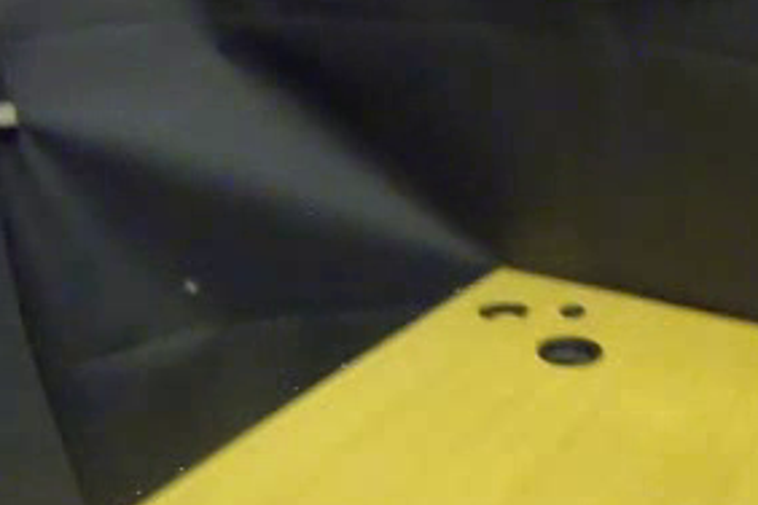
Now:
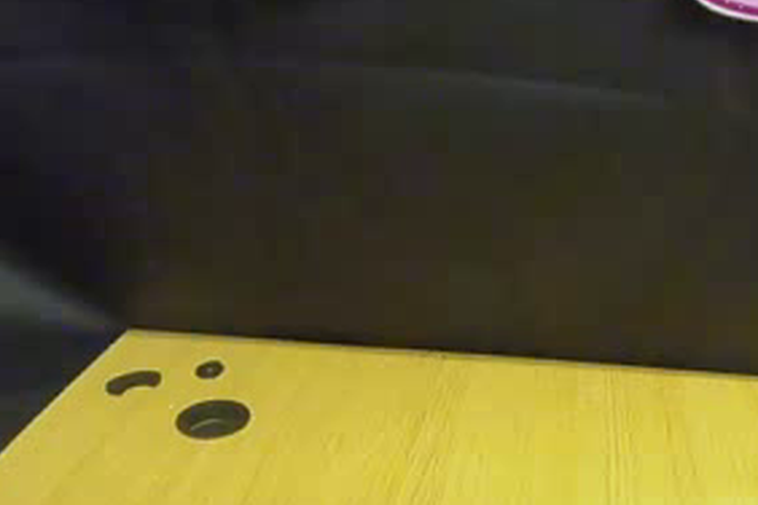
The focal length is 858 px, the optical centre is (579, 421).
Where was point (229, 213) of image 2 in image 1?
[610, 180]
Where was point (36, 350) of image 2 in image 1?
[417, 272]
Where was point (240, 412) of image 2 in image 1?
[594, 350]
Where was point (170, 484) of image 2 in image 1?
[515, 404]
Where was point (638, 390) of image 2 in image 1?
out of view
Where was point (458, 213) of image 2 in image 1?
out of view
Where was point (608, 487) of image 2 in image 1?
out of view
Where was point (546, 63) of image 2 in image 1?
out of view
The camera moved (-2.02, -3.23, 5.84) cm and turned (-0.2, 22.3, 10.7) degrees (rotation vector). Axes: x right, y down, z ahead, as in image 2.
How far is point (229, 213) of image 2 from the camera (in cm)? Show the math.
In image 1: (610, 180)
Lens distortion: too large to triangulate
Depth by eye ≈ 58.3 cm
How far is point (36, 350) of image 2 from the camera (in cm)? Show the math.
In image 1: (417, 272)
Lens distortion: too large to triangulate
Depth by eye ≈ 63.8 cm
